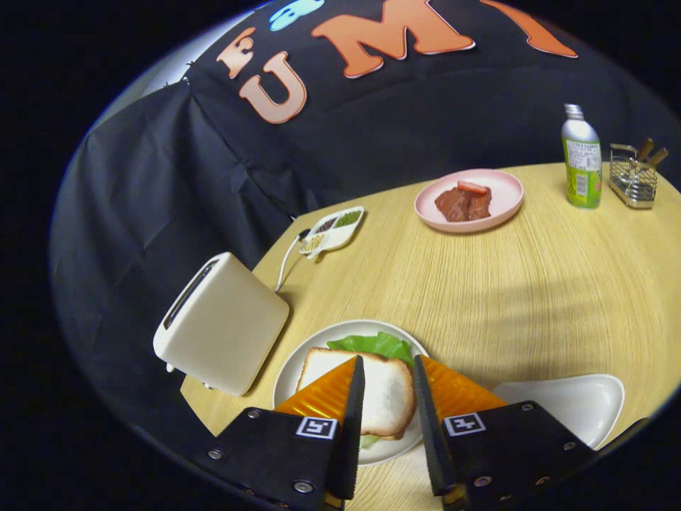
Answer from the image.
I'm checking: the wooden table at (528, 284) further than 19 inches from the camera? No
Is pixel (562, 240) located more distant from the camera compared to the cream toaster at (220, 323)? No
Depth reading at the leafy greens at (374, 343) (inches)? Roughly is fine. 10 inches
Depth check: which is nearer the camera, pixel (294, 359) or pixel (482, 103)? Pixel (294, 359)
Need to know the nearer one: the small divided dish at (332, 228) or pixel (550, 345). Pixel (550, 345)
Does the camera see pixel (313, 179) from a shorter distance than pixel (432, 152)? No
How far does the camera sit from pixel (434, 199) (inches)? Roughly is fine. 17 inches
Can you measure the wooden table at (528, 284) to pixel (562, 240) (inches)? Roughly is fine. 4 inches
